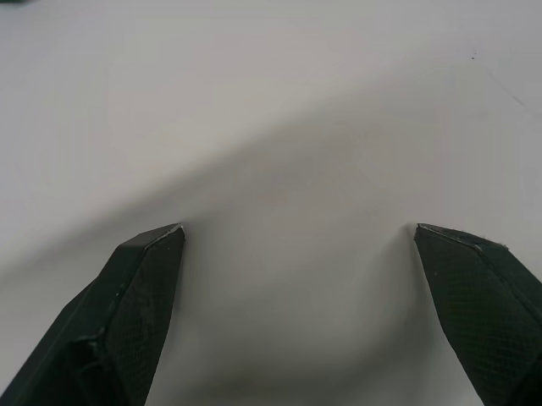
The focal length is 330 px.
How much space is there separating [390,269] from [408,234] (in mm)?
13

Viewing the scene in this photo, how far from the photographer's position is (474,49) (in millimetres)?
136

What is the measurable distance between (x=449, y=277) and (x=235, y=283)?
5.7 centimetres

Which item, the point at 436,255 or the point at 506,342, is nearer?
the point at 506,342

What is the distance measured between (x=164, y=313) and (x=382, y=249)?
66mm

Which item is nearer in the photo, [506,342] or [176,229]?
[506,342]

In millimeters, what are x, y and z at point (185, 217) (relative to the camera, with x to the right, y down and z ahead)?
(-27, 5, 104)

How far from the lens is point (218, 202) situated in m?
0.106

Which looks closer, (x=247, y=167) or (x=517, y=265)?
(x=517, y=265)

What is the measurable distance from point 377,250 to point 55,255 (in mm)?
98

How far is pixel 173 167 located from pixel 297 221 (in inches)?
1.73

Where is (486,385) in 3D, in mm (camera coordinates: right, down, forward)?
(43, 37, 66)

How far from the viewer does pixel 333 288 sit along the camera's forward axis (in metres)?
0.100

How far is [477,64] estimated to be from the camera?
0.133 meters

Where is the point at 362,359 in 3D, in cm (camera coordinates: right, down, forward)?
(2.6, 4.4, 9.3)

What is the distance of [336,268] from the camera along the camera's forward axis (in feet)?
0.333

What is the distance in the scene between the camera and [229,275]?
0.099 meters

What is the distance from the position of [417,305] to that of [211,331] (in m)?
0.061

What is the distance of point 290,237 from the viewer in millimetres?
104

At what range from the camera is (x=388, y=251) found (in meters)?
0.104

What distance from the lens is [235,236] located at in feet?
0.338
